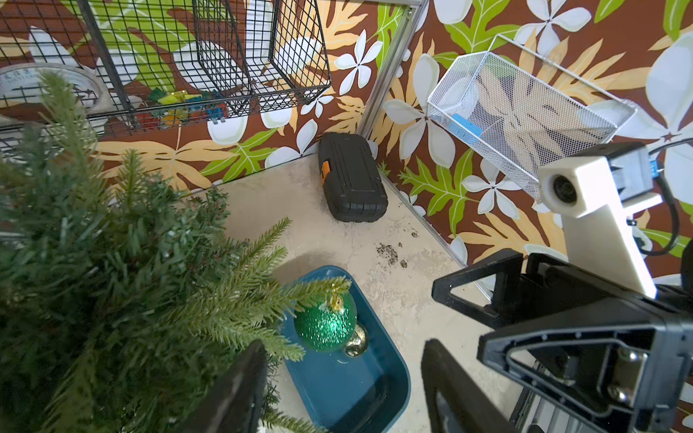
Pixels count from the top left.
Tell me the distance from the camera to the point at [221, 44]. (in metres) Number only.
0.391
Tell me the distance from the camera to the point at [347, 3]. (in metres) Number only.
0.479
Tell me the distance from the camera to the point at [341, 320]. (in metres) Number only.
0.220
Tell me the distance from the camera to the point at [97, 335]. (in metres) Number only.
0.134
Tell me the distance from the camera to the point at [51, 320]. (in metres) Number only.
0.126
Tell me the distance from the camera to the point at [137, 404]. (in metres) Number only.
0.140
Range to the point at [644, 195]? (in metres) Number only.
0.157
